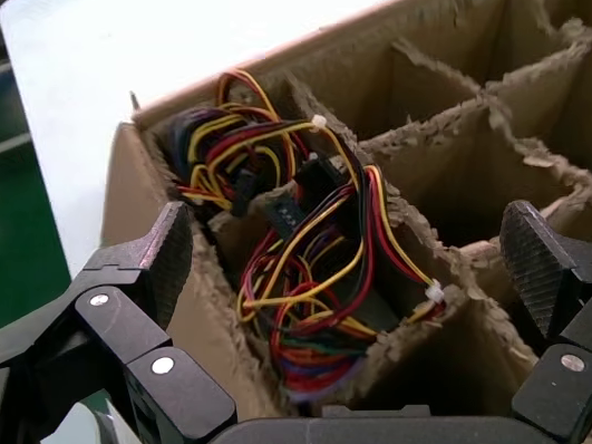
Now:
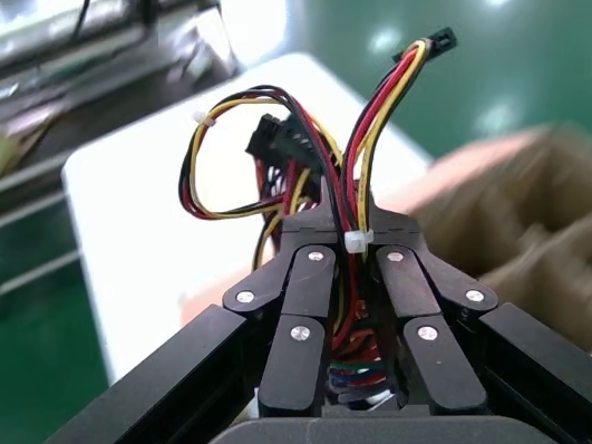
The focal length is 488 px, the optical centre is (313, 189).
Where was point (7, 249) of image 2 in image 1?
out of view
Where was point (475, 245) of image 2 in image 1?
[499, 52]
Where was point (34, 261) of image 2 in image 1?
out of view
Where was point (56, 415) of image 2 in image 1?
[5, 302]
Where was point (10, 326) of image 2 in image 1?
out of view
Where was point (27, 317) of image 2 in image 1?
out of view
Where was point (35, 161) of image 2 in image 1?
out of view
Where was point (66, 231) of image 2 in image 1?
[11, 117]
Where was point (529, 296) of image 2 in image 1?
[565, 97]
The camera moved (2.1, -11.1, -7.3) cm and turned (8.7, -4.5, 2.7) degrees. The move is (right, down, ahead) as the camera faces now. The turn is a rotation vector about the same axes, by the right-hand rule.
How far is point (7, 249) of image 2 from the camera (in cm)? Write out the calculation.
Match in image 1: out of view, so can't triangulate
Depth ≈ 196.8 cm
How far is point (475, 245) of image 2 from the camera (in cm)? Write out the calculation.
Match in image 1: (499, 52)
Lens distortion: small
With the camera's turn undone = (499, 52) rotated by (-8.7, 4.5, -2.7) degrees = (532, 117)
Disparity in y = 117 − 245 = -128 px
Pixels from centre = 117 − 189 = -72 px
Depth = (focal length × move down − pixels from centre × move ahead) / disparity = (488 × (-11.1) − (-72) × (-7.3)) / (-128) = (-5416.8 − 525.6) / (-128) = -5942.4 / (-128) = 46.4 cm
